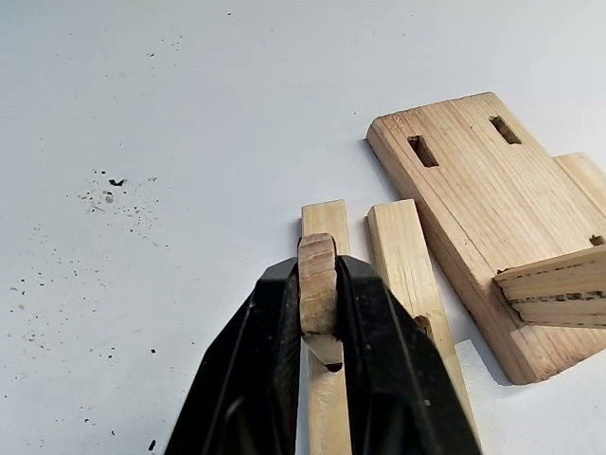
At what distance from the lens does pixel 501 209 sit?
210 mm

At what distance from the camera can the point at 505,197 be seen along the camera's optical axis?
214mm

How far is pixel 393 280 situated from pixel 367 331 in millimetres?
132

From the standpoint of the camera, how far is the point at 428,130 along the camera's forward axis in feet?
0.80

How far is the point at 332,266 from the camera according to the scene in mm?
87

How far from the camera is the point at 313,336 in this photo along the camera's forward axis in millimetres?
80

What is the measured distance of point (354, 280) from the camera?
78mm

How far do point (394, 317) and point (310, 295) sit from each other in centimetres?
2.6

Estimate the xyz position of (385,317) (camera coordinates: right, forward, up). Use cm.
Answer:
(1.7, 6.4, -1.6)

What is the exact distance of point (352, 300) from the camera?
0.07m

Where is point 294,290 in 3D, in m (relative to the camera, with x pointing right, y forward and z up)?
(-0.005, 0.083, -0.013)

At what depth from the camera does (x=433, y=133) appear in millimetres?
243

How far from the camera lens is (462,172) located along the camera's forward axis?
224 millimetres

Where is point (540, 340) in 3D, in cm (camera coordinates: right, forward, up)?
(13.7, 17.2, -5.7)
